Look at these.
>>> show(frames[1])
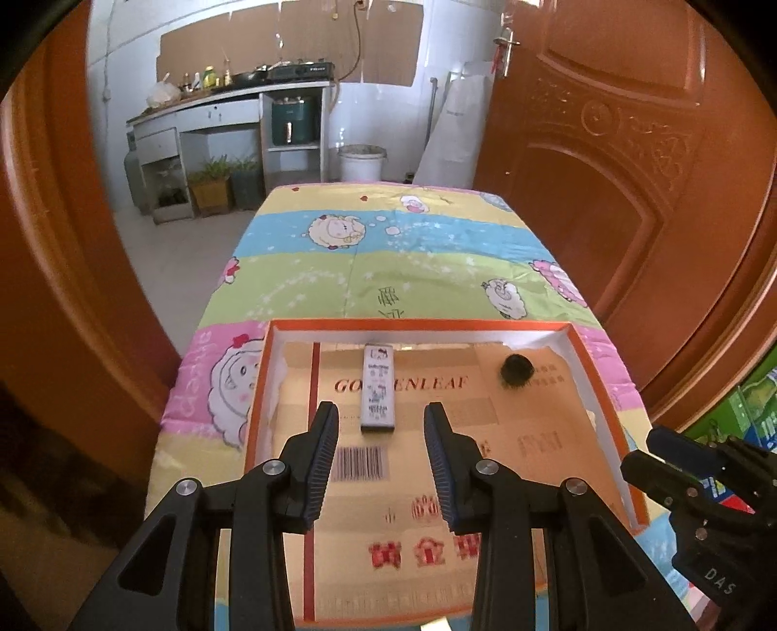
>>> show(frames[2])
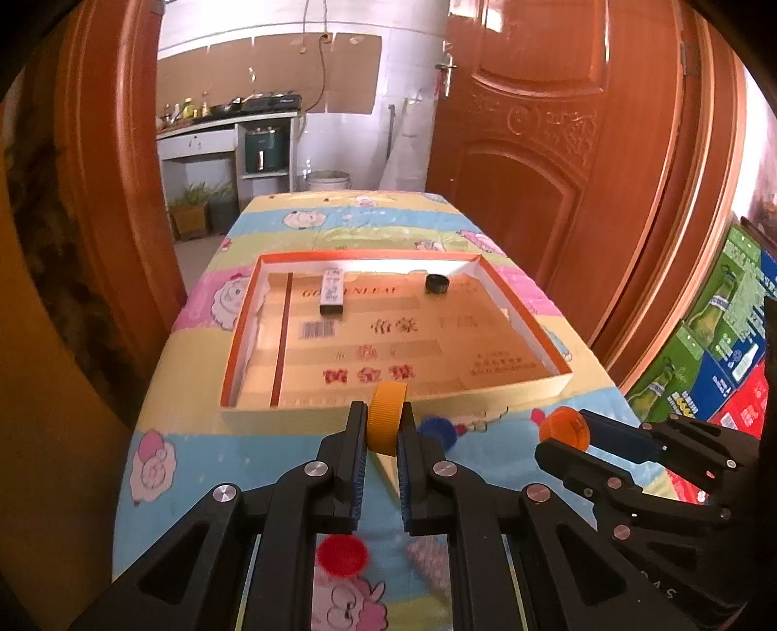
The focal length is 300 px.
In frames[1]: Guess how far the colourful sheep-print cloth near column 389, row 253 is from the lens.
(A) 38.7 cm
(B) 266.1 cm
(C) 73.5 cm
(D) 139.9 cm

A

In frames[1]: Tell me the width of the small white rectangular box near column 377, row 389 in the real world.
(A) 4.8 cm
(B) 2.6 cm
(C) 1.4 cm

B

